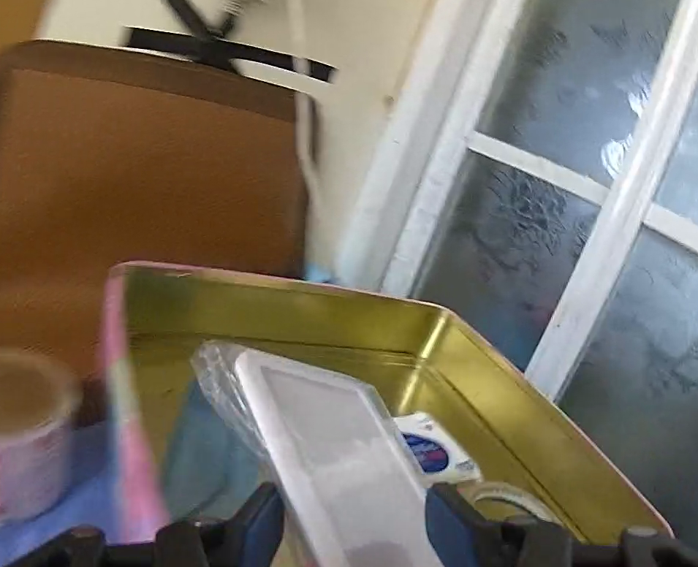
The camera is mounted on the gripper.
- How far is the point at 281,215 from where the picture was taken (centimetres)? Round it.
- ~56cm
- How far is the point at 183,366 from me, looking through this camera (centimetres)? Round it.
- ~39cm
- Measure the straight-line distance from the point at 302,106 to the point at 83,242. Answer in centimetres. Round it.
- ~25cm
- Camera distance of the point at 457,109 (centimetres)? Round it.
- ~63cm
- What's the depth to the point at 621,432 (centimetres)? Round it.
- ~45cm
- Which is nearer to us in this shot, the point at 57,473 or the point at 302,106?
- the point at 57,473
